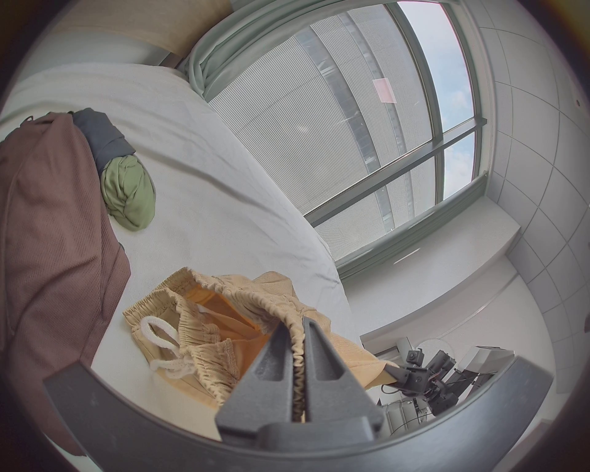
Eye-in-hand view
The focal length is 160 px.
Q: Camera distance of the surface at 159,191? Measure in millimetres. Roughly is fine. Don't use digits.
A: Two hundred fifty-seven millimetres
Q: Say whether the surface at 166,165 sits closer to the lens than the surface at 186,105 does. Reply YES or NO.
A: YES
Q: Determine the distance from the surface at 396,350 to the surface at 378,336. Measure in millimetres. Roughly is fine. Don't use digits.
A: Three hundred forty-three millimetres
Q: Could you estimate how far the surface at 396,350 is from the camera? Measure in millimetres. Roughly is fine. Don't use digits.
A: One thousand seven hundred sixteen millimetres
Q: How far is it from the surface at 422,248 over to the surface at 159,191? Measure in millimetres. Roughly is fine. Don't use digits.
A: Two thousand five hundred twenty-seven millimetres
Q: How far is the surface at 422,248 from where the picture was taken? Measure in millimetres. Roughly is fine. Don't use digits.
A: One thousand seven hundred eighty-four millimetres
